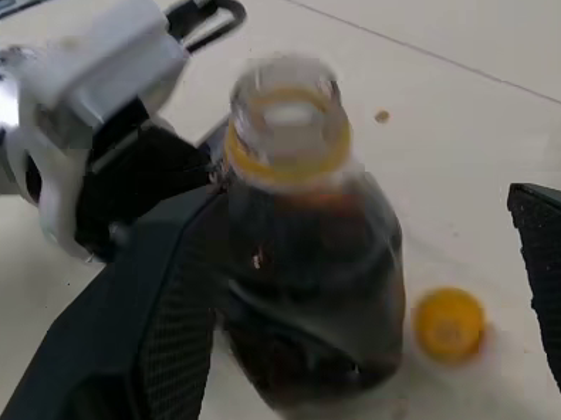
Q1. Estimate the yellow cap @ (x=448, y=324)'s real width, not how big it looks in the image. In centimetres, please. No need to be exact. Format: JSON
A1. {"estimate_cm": 3}

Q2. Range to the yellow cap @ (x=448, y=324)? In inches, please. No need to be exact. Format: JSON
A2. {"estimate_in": 10}

